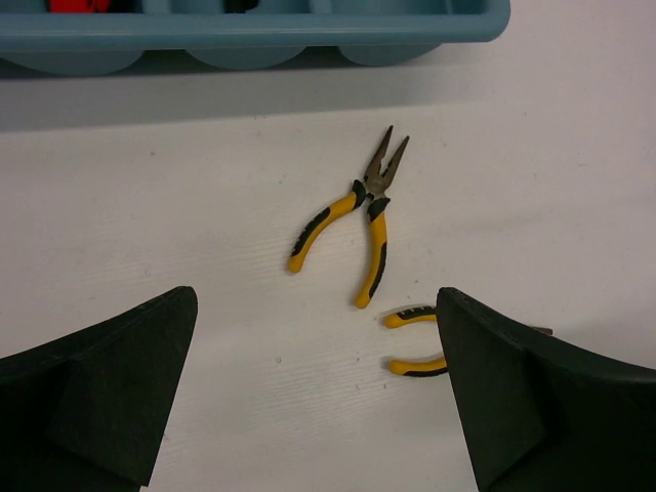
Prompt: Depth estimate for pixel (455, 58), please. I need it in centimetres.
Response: About 39.1 cm from the camera.

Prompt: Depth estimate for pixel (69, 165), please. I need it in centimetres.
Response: About 29.4 cm from the camera.

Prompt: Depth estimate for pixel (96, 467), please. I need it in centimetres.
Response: About 8.8 cm from the camera.

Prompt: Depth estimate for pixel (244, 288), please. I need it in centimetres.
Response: About 31.2 cm from the camera.

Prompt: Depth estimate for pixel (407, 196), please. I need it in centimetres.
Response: About 35.7 cm from the camera.

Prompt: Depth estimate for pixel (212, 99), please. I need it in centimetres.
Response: About 32.7 cm from the camera.

